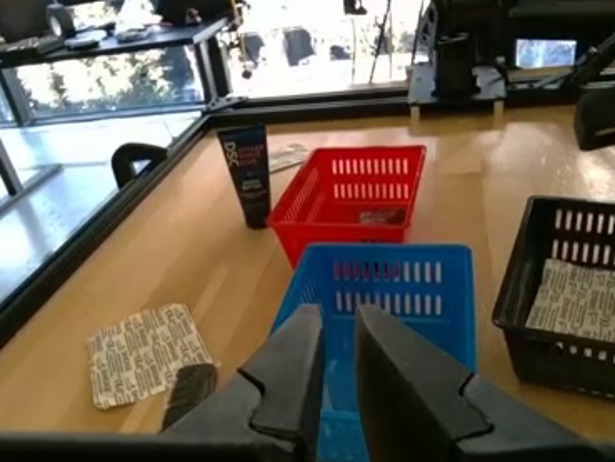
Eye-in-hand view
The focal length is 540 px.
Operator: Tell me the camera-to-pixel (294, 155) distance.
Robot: 69.7 cm
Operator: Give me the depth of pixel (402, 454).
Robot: 7.5 cm
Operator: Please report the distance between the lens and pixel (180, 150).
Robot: 74.1 cm
